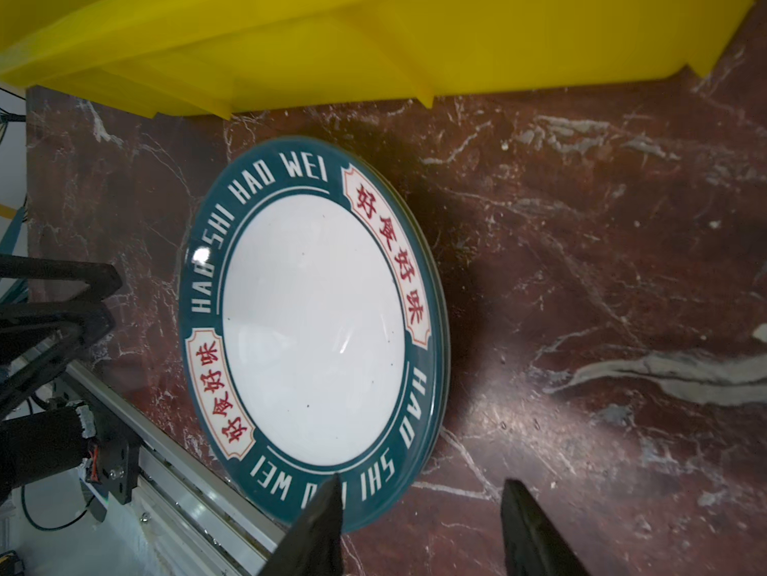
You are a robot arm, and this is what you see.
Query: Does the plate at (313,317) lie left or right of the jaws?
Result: That's left.
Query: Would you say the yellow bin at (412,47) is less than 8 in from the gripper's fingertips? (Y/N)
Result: Y
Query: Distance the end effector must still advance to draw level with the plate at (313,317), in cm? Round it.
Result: 12 cm ahead.
